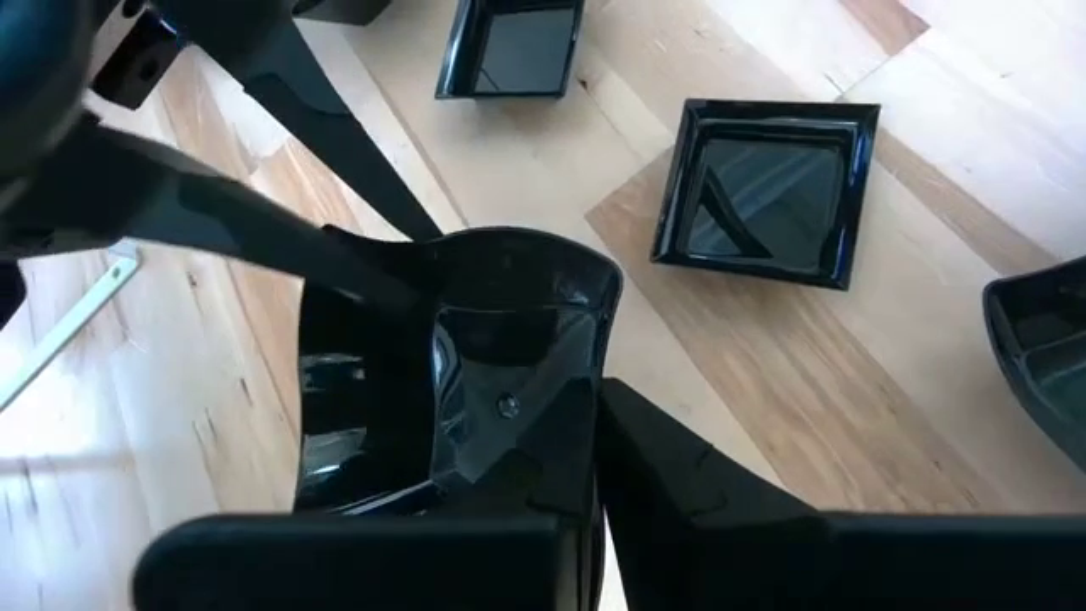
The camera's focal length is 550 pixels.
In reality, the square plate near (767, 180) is 6.2 cm wide.
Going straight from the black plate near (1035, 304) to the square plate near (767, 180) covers 8.4 cm.
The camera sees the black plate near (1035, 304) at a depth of 13.5 cm.
